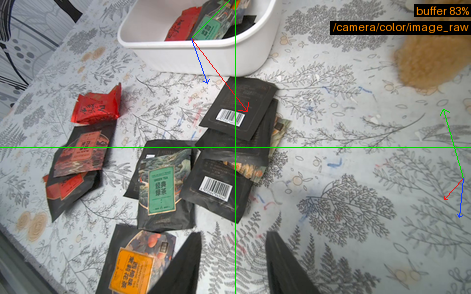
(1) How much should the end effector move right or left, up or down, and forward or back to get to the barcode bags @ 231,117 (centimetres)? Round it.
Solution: 0 centimetres to the left, 3 centimetres up, 13 centimetres forward
